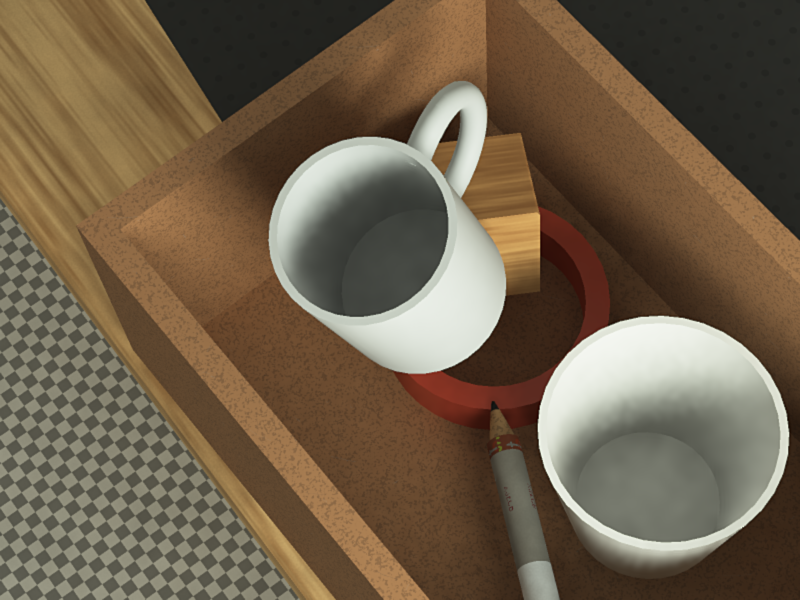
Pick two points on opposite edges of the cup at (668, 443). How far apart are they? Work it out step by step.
Physical size: about 9.1 cm
Endpoints: (612, 325), (717, 547)
Apparent size = sqrt((717 - 612)^2 + (547 - 325)^2) = 246 px
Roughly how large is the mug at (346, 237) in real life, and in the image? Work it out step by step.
Physical size: about 7.8 cm
Endpoints: (269, 246), (479, 222)
Apparent size = sqrt((479 - 269)^2 + (246 - 222)^2) = 211 px
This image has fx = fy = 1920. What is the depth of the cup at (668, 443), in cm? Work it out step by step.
Depth = focal length * physical size / apparent size = 1920 * 9.1 / 246 = 71.0 cm
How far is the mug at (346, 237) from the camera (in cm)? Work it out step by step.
Depth = focal length * physical size / apparent size = 1920 * 7.8 / 211 = 71.0 cm
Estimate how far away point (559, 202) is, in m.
0.84
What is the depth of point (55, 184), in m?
0.86
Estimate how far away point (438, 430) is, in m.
0.80
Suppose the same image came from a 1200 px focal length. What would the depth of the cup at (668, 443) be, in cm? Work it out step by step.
Depth = focal length * physical size / apparent size = 1200 * 9.1 / 246 = 44.4 cm
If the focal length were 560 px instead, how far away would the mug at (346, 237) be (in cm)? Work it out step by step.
Depth = focal length * physical size / apparent size = 560 * 7.8 / 211 = 20.7 cm
